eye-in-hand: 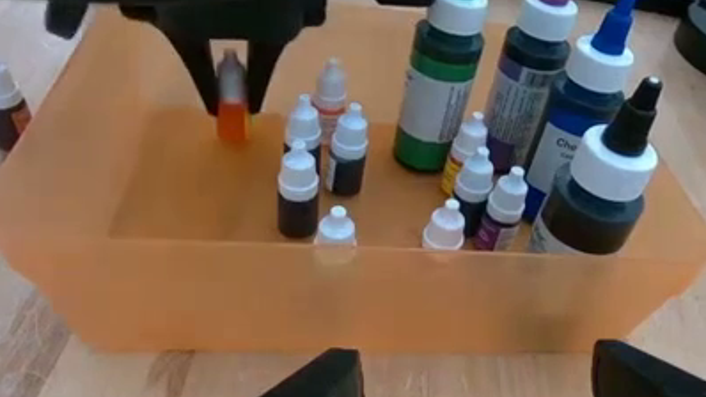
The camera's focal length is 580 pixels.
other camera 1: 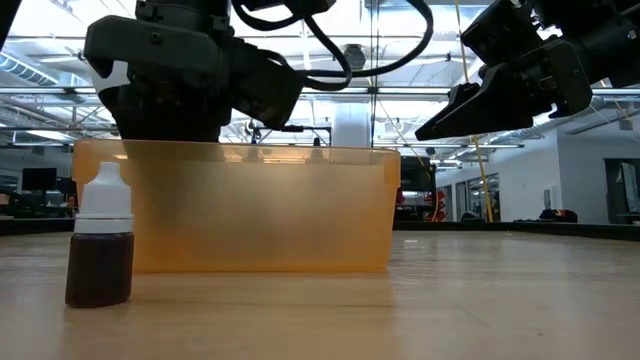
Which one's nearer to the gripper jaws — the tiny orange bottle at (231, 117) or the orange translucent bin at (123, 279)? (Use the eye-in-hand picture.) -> the orange translucent bin
